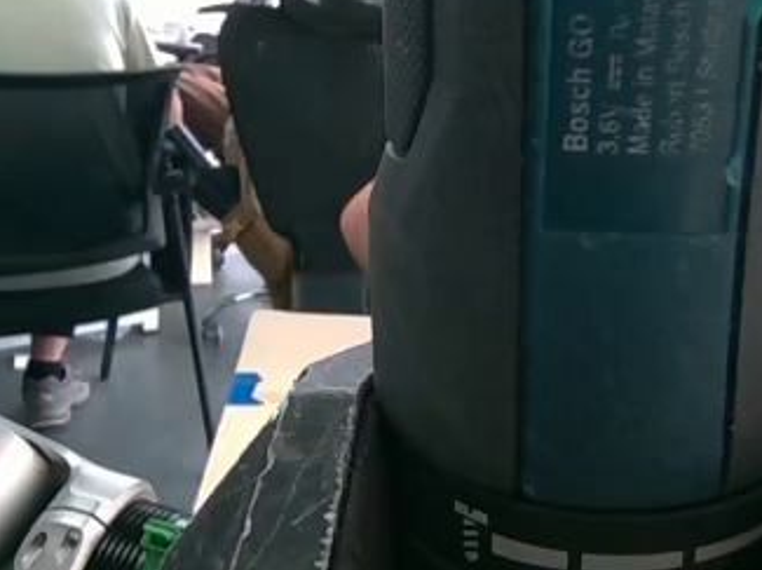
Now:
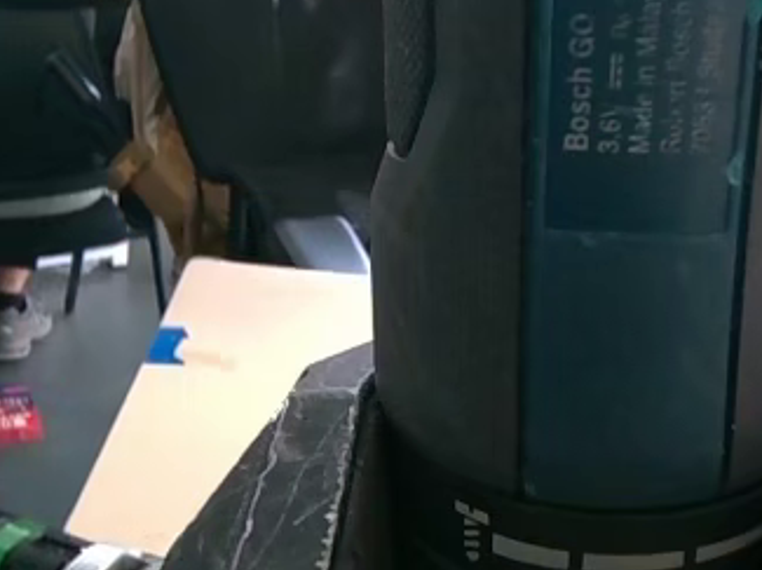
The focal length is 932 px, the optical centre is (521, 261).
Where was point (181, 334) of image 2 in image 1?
[256, 378]
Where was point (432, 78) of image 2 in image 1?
on the gripper
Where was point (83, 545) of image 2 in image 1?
hidden
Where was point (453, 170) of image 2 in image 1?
on the gripper
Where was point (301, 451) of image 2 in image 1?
on the gripper
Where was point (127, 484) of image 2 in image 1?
hidden
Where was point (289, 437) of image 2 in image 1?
on the gripper
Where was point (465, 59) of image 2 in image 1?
on the gripper
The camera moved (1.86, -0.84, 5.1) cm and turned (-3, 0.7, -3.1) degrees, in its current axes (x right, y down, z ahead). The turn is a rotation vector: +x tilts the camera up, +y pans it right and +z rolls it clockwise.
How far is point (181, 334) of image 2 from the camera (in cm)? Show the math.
Match in image 1: (256, 378)
Lens distortion: small
Without the rotation = (256, 378) rotated by (3, -0.7, 3.1) degrees = (240, 314)
Shift in x = 240 − 181 = 59 px
Pixels from centre = 240 − 521 = -281 px
Depth = (focal length × move right − pixels from centre × move ahead) ÷ shift = (932 × 1.86 − (-281) × 5.1) ÷ 59 = (1733.52 − (-1433.1)) ÷ 59 = 3166.62 ÷ 59 = 53.7 cm
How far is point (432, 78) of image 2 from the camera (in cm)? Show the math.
Match in image 1: it moves with the camera, so can't triangulate
Depth by eye ≈ 6.5 cm
